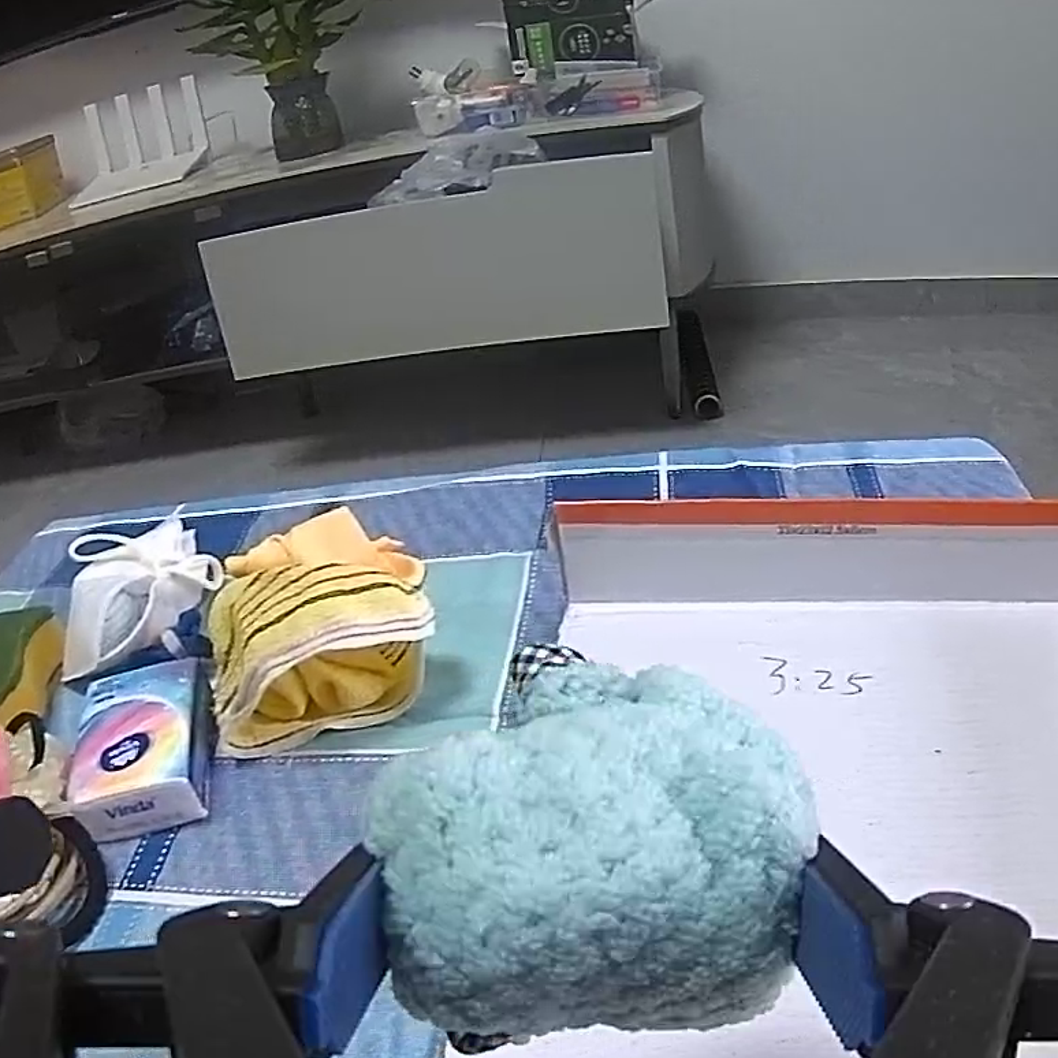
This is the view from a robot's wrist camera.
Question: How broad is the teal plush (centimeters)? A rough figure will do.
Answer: 5 centimetres

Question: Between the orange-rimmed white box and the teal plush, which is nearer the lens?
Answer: The teal plush

